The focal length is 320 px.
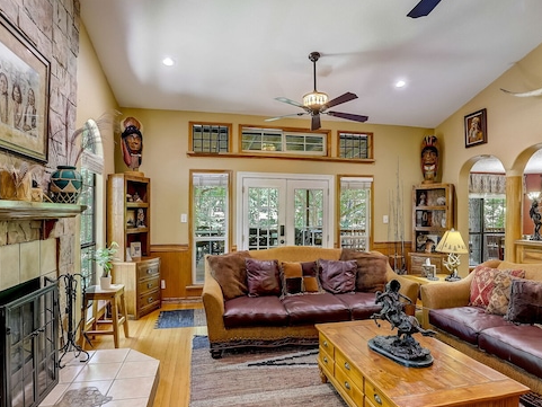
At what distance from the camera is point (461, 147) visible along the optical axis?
538 centimetres

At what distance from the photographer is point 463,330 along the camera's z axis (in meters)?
2.85

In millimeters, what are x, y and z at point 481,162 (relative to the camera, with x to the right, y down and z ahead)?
(3930, -751, 6110)

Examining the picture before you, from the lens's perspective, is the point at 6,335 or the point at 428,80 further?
the point at 428,80

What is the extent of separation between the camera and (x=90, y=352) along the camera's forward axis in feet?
9.00

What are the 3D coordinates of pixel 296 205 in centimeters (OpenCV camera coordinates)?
(44, 4, 548)

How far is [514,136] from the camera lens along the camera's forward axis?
4416mm

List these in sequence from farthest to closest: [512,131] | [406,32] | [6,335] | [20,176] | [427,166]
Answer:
[427,166]
[512,131]
[406,32]
[20,176]
[6,335]

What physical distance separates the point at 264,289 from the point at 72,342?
1879 mm

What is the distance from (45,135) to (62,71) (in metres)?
0.70

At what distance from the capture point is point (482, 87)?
4.84 m

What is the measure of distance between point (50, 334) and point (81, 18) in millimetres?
3078

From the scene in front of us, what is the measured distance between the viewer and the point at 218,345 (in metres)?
3.14

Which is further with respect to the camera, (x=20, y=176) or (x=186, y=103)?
(x=186, y=103)

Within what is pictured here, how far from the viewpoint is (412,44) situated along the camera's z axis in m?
3.87

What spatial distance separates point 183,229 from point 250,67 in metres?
2.63

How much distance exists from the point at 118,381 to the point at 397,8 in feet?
13.6

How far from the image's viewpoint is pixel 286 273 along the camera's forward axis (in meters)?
3.86

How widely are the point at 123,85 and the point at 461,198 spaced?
5470mm

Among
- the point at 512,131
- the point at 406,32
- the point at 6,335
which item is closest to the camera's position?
the point at 6,335

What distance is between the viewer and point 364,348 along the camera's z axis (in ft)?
7.36

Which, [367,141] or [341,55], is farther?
[367,141]

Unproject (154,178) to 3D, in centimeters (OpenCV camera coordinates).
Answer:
(-182, -38, 509)
